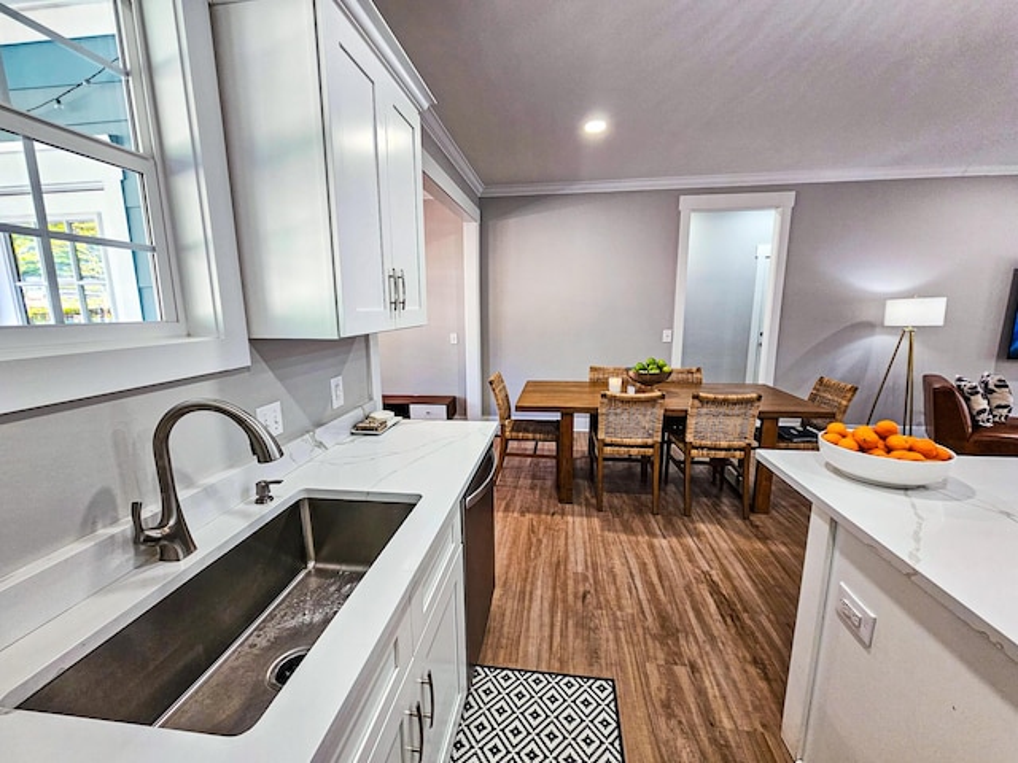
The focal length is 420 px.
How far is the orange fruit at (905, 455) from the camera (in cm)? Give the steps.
Opposite edges: (889, 455), (925, 457)
Physical size: about 9.9 cm
Size in pixels = sqrt((925 - 889)^2 + (457 - 455)^2) = 36 px
Depth = focal length * physical size / size in pixels = 420 * 9.9 / 36 = 115.5 cm
